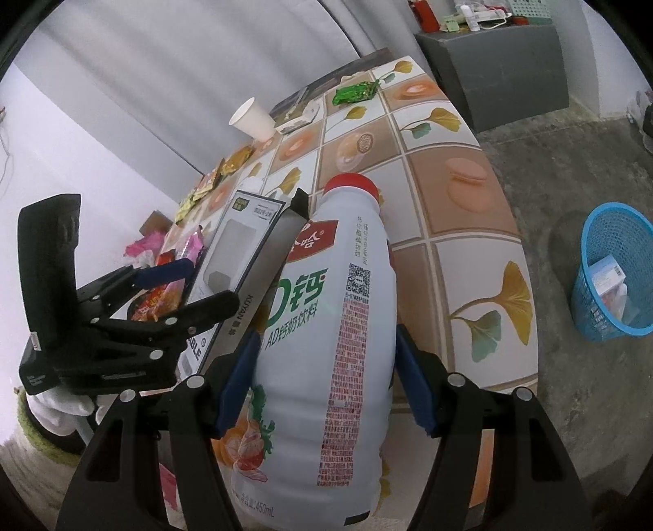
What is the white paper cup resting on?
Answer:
The cup is on the table with the tile-patterned cover.
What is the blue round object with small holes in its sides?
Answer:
a plastic waste basket
Guess how far pixel x=322, y=121 is from the lens.
Answer:
~35.6 centimetres
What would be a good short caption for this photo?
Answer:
Robot grippers beside a white bottle on a cluttered table
Distance from pixel x=322, y=121 to the white AD calcium milk bottle at x=326, y=326?
Answer:
~37.1 centimetres
